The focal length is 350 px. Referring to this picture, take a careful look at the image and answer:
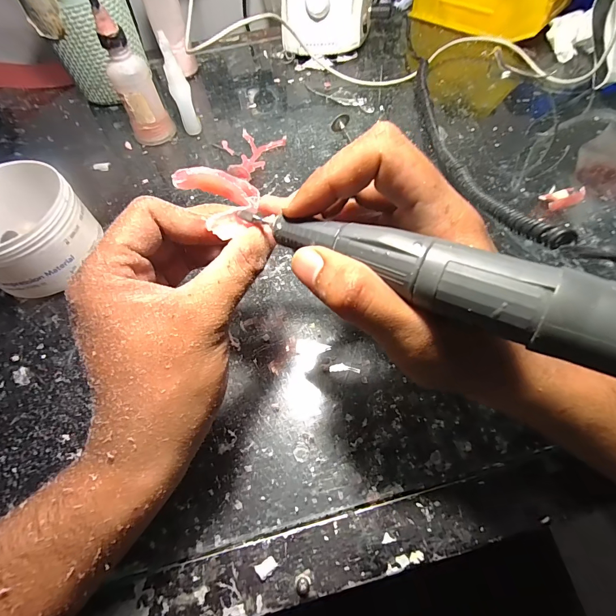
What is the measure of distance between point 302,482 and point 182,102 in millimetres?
365

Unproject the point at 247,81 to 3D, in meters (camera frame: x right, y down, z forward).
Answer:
(-0.073, -0.275, 0.422)

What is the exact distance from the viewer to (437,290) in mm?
119

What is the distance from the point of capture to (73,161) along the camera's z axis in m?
0.36

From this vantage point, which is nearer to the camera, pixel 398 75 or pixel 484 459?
pixel 484 459

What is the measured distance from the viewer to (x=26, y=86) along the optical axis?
43.7 cm

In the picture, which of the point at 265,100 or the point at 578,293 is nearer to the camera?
the point at 578,293

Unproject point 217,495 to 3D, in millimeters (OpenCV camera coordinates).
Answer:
(-53, 109, 202)

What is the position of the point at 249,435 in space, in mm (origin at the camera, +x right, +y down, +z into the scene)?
(-36, 80, 218)

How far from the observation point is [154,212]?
0.16 meters

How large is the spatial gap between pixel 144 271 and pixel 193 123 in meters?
0.27

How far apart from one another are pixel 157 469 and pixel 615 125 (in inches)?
21.38

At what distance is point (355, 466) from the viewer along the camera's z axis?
0.678ft

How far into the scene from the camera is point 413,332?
0.13 metres

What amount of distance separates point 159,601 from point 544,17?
0.64m

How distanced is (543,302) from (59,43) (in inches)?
19.24

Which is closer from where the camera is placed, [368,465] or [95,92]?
[368,465]

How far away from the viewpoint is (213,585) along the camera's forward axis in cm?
18.4

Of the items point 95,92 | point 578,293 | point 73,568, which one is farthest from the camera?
point 95,92

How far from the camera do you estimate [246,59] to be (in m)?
0.45

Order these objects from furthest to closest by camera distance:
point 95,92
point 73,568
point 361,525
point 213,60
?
point 213,60, point 95,92, point 361,525, point 73,568

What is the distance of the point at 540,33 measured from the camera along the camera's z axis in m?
0.42

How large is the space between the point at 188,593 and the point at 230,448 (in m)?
0.07
